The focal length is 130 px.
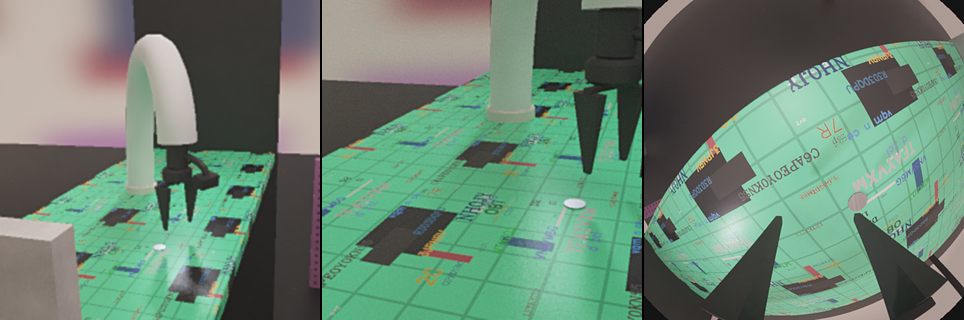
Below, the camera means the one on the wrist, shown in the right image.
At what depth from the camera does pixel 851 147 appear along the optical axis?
126 mm

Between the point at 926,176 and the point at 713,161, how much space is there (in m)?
0.291

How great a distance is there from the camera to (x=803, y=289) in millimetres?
169

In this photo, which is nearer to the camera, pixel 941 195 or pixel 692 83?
pixel 941 195

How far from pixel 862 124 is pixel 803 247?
6.53 inches

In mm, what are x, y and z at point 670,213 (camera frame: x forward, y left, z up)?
(144, 263, -105)

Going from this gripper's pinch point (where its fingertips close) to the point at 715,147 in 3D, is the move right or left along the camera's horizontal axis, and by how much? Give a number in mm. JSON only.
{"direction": "left", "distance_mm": 113}

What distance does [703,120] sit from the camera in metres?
0.905

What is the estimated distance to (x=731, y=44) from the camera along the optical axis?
30.66 inches

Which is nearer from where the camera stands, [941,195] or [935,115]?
[935,115]

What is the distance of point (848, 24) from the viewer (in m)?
0.747

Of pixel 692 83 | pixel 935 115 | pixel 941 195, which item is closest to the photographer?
pixel 935 115

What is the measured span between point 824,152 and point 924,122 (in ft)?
0.499

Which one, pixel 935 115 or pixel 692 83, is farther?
pixel 692 83

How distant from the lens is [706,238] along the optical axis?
0.487 ft

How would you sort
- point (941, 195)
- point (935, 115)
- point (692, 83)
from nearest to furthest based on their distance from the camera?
point (935, 115) < point (941, 195) < point (692, 83)

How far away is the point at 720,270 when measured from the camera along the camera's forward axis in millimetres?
165

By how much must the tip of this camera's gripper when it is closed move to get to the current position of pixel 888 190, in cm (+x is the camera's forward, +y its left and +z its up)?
(3.2, -9.1, 1.3)

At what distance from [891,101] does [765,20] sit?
1.575 meters

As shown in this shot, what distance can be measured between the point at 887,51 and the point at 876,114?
101 mm

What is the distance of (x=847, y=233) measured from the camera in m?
0.143

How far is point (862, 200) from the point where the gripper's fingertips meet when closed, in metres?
0.062

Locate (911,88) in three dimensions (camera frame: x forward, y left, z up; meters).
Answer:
(0.113, -0.143, 0.095)

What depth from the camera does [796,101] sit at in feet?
0.388

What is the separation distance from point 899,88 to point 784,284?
36.5cm

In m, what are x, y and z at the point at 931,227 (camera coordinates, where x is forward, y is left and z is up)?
(0.151, -0.263, -0.139)
